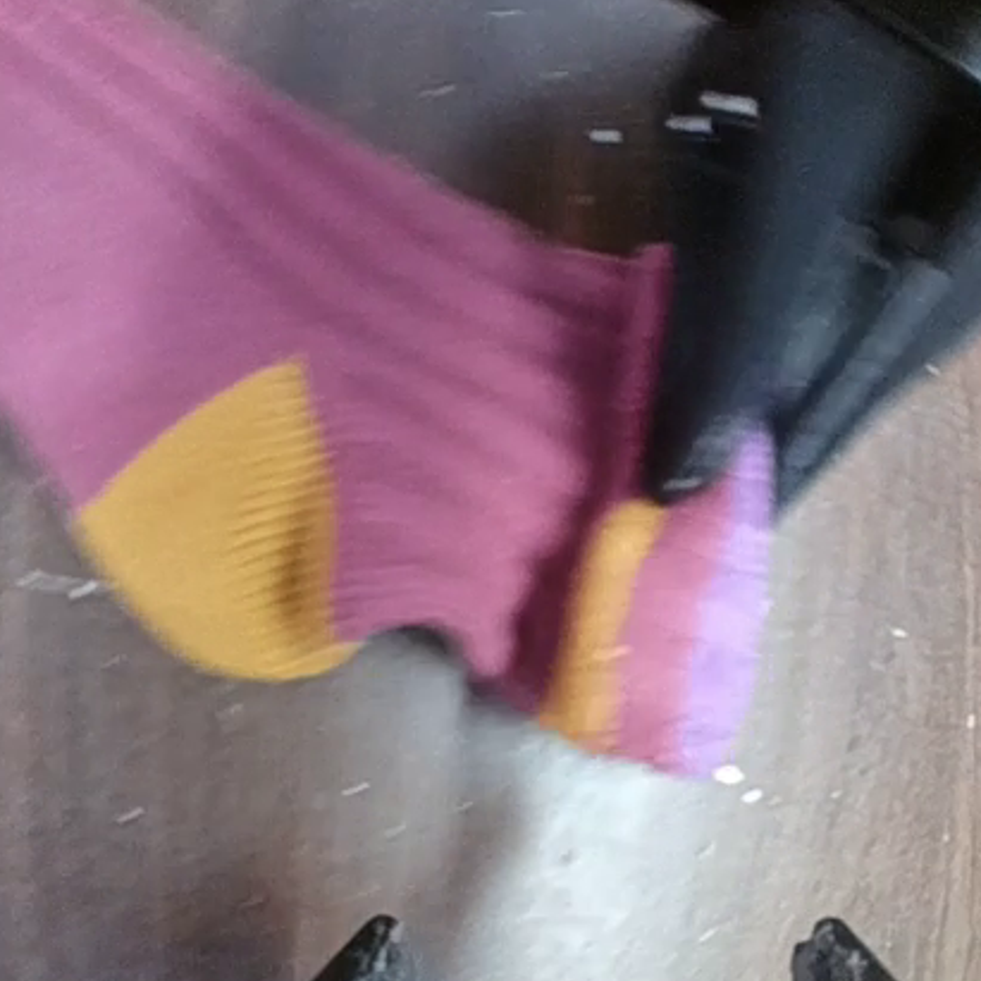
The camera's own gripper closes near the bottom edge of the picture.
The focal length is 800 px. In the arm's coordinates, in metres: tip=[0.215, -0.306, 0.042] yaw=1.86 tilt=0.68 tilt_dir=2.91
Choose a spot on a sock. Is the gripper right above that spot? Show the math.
Sock: pixel (330, 411)
Where the gripper would land: (523, 887)
Gap right in the picture ≈ -0.035 m
Gap up in the picture ≈ 0.076 m
Picture right, in the arm's axes = (cos(yaw), sin(yaw)) = (cos(1.86), sin(1.86)) = (-0.285, 0.958)
Picture up, in the arm's axes = (-sin(yaw), cos(yaw)) = (-0.958, -0.285)
Move = gap right * picture right + gap up * picture up = -0.035 * (-0.285, 0.958) + 0.076 * (-0.958, -0.285) = (-0.063, -0.055) m
New position = tip + move = (0.215, -0.306) + (-0.063, -0.055) = (0.152, -0.361) m
Length of the move = sqrt((-0.063)^2 + (-0.055)^2) = 0.084 m
Lined up (within 0.02 m)? 0.084 >= 0.02, so no
